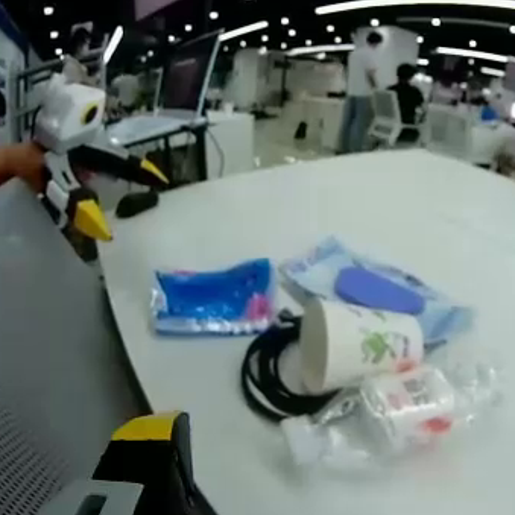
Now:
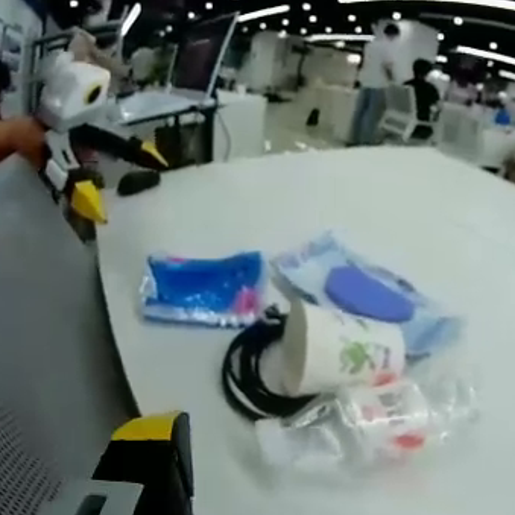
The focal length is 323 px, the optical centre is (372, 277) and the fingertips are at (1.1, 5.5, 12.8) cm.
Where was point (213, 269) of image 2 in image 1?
[222, 280]
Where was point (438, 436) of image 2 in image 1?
[464, 419]
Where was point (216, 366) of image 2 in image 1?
[234, 372]
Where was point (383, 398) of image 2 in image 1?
[408, 385]
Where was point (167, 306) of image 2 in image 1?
[179, 318]
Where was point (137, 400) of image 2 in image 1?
[153, 408]
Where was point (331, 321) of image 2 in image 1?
[349, 315]
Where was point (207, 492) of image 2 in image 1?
[235, 496]
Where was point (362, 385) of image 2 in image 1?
[385, 373]
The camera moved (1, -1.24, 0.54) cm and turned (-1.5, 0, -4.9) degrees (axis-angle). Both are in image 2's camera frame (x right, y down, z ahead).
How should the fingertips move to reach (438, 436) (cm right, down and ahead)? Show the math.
Match in image 1: (464, 419)
Lens distortion: too large to triangulate
Estimated depth ≈ 22.4 cm
Right of the camera ≈ 5.1 cm
Down from the camera ≈ 12.3 cm
From the fingertips = (right, down, depth) - fingertips = (5.1, 12.3, 22.4) - (1.1, 5.5, 12.8) = (4.0, 6.8, 9.6) cm
Between the fingers? no
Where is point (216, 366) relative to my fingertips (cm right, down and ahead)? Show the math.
Match in image 1: (234, 372)
Lens distortion: too large to triangulate
Estimated depth ≈ 25.5 cm
Right of the camera ≈ -13.9 cm
Down from the camera ≈ 8.0 cm
From the fingertips = (right, down, depth) - fingertips = (-13.9, 8.0, 25.5) - (1.1, 5.5, 12.8) = (-15.0, 2.5, 12.7) cm
Between the fingers? no
